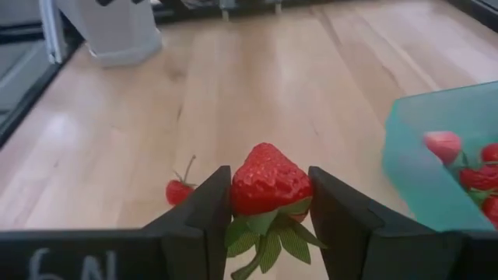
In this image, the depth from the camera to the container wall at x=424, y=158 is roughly 18cm.
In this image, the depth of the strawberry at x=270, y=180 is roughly 9cm.
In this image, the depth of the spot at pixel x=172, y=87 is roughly 37cm.
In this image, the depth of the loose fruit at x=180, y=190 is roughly 24cm.
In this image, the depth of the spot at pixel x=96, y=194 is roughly 26cm.
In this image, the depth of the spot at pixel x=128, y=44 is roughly 41cm.
